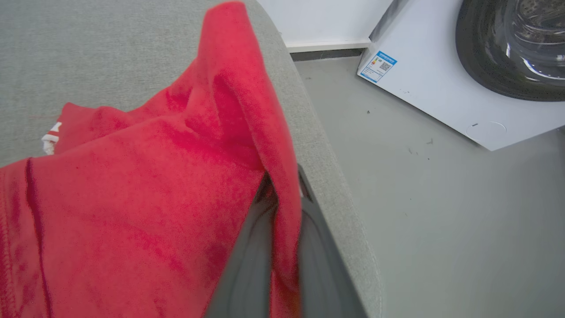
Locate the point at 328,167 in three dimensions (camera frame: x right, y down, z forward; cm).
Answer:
(4.8, 1.2, 22.1)

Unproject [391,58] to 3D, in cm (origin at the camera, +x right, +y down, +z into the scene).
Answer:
(35.4, -31.0, 68.7)

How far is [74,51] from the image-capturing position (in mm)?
194

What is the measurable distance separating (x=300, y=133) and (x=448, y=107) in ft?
2.625

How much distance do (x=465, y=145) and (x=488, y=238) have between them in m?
0.357

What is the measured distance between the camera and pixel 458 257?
63.0cm

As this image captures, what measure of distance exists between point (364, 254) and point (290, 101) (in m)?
0.173

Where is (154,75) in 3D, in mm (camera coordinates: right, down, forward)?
(-123, -78, 207)

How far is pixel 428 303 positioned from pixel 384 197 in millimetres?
293

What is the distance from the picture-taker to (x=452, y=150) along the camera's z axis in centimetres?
81.7

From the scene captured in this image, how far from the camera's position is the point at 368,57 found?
728mm

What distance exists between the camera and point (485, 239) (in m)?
0.676

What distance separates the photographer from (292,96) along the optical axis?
10.04 inches

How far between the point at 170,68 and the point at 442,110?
2.975 ft

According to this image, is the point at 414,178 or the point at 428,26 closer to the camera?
the point at 428,26

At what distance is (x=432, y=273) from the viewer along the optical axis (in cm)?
58.7

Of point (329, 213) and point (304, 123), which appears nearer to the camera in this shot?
point (329, 213)

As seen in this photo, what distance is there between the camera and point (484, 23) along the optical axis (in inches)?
19.69

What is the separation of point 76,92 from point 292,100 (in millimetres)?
203

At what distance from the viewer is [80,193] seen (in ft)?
0.435

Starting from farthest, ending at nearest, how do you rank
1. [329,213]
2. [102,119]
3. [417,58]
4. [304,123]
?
1. [417,58]
2. [304,123]
3. [329,213]
4. [102,119]

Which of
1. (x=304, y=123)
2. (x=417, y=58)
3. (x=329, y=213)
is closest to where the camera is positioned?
(x=329, y=213)

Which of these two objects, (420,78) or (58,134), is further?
(420,78)
